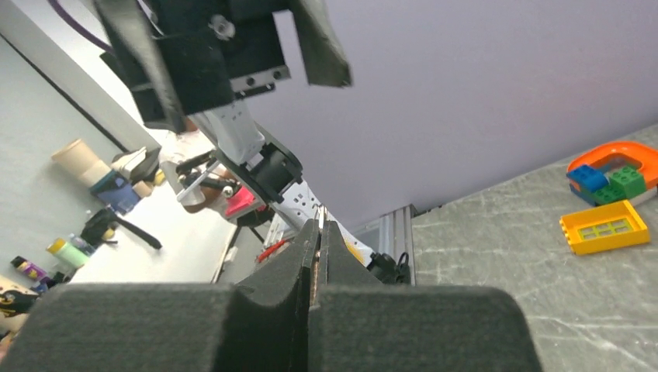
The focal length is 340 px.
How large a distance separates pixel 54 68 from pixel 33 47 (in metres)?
0.187

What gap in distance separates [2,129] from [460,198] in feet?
10.071

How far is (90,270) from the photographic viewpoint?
2.200 m

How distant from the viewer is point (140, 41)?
172mm

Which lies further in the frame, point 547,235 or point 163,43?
point 547,235

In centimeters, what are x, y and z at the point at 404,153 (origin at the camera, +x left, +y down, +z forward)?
(-16.6, -7.3, 80.7)

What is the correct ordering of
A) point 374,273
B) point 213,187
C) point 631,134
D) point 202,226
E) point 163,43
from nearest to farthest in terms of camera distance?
point 163,43 < point 374,273 < point 631,134 < point 213,187 < point 202,226

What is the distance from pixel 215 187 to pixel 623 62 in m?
1.474

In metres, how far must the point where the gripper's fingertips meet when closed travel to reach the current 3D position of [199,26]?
0.171

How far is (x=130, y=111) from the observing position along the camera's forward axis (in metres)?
2.942

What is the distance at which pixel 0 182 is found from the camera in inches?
86.21

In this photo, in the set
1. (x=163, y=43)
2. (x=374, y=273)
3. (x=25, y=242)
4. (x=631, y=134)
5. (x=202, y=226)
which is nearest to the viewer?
(x=163, y=43)

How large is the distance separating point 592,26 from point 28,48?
3.659 meters

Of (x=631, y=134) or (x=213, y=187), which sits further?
(x=213, y=187)

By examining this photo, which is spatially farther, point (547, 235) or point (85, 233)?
point (85, 233)

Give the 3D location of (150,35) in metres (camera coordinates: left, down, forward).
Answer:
(0.097, -0.079, 0.177)

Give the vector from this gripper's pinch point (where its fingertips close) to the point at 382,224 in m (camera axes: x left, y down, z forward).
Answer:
(-0.133, 0.089, 0.763)

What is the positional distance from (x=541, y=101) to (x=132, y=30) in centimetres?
75.2

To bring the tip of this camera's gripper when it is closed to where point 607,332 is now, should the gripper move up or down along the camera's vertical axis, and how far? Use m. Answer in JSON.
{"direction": "down", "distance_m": 0.184}

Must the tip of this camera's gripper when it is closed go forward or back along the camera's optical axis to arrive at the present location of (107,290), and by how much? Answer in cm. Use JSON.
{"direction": "back", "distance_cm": 11.6}

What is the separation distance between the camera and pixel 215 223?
126.63 inches

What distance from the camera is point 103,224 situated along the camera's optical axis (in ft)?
7.889

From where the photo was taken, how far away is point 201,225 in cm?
306.9

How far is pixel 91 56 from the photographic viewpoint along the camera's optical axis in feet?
9.179

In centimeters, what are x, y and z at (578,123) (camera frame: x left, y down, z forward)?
(-51.8, -13.0, 71.0)

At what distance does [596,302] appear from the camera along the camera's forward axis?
0.490 metres

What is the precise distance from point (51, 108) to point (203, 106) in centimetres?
333.0
